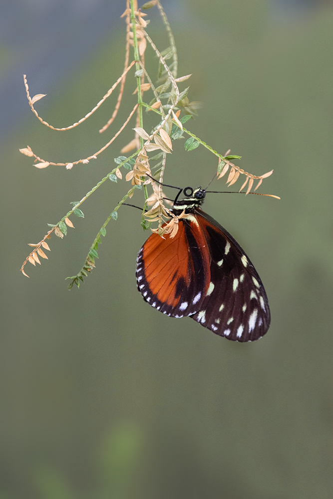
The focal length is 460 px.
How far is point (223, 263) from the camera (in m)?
0.198
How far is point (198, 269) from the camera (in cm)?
19.3
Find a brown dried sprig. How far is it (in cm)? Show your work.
Location: (45, 244)
Edge pixels: (20, 270), (69, 218)
Size in the image = √((69 - 20)² + (270 - 218)²) = 71 px
Physical size ≈ 2.3 cm
Depth = focal length · physical size / size in the image = 460 · 2.3 / 71 = 14.9 cm
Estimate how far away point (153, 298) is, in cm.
19.8
